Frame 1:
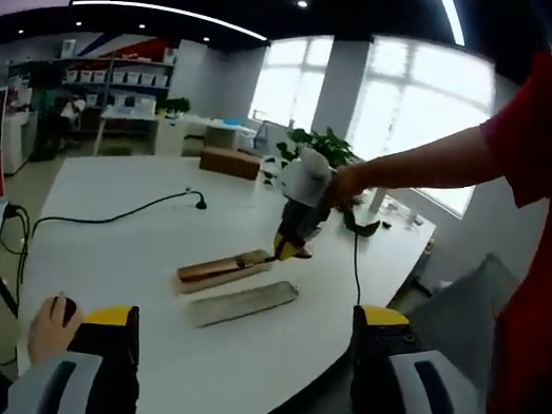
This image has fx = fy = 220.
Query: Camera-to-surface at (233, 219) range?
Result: 712 millimetres
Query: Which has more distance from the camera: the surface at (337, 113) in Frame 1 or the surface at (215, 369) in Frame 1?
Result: the surface at (337, 113) in Frame 1
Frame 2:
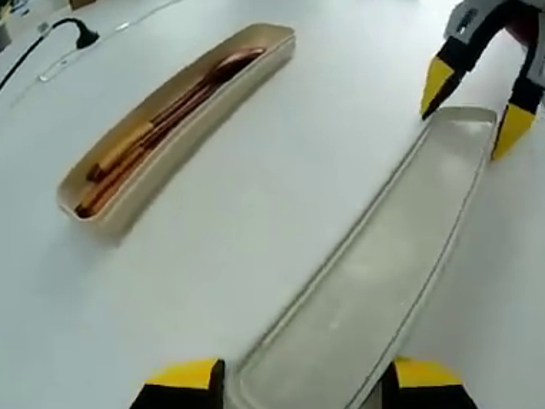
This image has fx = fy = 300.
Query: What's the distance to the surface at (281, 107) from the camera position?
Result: 215 millimetres
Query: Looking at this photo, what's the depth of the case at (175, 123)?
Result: 197 millimetres
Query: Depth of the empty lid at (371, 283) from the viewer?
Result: 120 millimetres
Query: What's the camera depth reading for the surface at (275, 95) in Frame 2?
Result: 225 millimetres
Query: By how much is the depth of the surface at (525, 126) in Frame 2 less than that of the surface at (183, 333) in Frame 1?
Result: 159 millimetres
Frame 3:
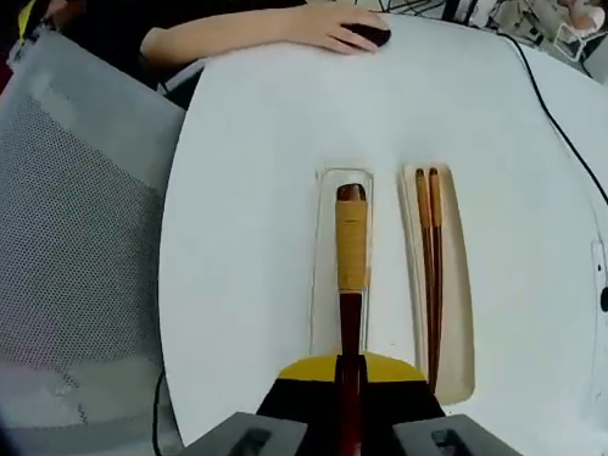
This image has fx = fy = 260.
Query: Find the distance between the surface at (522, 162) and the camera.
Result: 232 millimetres
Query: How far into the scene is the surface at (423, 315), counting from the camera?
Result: 203 millimetres
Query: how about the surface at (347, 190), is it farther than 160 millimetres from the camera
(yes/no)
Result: no
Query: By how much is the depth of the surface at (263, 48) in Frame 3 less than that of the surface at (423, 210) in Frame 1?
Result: 1672 millimetres
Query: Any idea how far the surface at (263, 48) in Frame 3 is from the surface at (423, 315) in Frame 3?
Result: 426 millimetres
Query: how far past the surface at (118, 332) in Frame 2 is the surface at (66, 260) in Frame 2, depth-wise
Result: 23 millimetres
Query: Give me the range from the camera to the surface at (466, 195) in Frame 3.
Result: 233 millimetres
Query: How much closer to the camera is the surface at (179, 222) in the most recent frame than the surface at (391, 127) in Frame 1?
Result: 2049 millimetres
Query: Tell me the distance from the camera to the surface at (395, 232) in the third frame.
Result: 234 millimetres
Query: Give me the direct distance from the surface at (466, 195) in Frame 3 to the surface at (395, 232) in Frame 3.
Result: 93 millimetres
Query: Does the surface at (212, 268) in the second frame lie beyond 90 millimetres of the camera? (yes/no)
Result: yes
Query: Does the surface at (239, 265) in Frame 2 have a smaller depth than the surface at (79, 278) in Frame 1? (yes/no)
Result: yes
